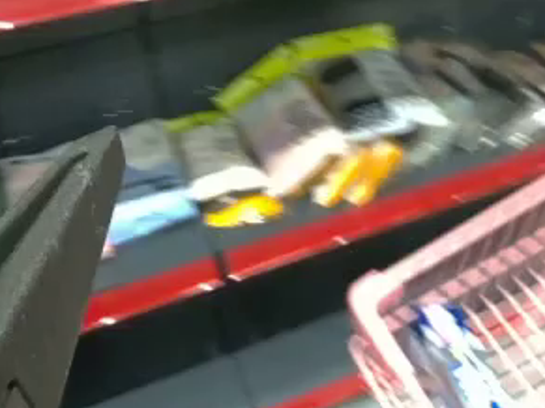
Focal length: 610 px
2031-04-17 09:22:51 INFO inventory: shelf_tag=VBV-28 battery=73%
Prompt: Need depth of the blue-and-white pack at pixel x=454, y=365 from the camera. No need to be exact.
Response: approx. 54 cm

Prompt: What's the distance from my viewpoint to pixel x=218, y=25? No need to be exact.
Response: approx. 93 cm

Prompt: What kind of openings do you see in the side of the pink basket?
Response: Rows of narrow slots

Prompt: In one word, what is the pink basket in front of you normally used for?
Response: Carrying

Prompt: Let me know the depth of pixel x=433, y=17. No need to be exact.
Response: approx. 104 cm

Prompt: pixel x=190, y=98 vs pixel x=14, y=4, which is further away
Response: pixel x=190, y=98

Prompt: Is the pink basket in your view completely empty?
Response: No, something is in it

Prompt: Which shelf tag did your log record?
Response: VBV-28

